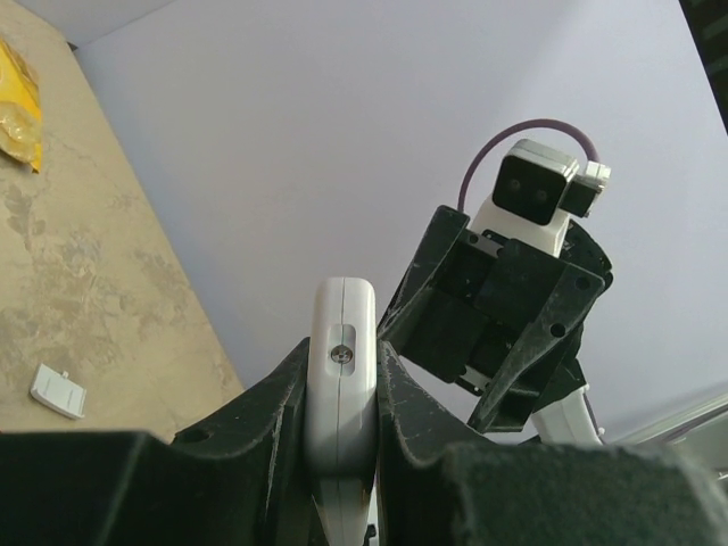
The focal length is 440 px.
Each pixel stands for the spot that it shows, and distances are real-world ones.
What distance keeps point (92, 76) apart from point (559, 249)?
0.80 metres

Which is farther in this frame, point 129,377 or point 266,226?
point 266,226

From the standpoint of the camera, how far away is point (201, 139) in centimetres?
74.1

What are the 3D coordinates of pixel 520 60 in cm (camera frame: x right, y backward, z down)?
(25.0, -73.7, -36.1)

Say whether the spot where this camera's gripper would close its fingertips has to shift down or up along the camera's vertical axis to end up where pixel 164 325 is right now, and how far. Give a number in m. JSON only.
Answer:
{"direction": "down", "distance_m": 0.041}

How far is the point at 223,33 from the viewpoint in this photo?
730 mm

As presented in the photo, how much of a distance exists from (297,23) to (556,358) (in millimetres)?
705

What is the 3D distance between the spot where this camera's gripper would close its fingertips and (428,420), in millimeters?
68

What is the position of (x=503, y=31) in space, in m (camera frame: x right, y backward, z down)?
(0.220, -0.733, -0.409)

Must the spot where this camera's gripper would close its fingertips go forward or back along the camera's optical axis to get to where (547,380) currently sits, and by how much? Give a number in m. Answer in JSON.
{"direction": "forward", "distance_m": 0.106}

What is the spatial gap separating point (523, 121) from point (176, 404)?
0.68 m

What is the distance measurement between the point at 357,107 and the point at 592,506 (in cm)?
77.2

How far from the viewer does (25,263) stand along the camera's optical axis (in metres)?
0.40

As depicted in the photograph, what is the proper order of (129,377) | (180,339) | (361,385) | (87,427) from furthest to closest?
1. (180,339)
2. (129,377)
3. (87,427)
4. (361,385)

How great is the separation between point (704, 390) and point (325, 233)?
0.73 metres

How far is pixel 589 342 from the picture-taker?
0.78m

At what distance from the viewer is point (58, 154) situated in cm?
52.4

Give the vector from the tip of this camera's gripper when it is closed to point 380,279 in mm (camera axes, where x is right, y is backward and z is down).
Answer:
(24, -615, -20)

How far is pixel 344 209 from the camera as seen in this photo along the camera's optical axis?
2.472ft

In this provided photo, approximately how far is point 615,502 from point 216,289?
782 mm

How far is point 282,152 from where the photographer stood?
2.444 ft

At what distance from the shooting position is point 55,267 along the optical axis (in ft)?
1.43

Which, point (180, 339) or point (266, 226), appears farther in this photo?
point (266, 226)

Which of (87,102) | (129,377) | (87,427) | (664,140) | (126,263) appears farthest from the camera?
(664,140)

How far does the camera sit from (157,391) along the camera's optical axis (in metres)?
0.51

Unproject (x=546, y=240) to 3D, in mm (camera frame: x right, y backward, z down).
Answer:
(115, -289, -24)

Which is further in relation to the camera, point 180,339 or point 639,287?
point 639,287
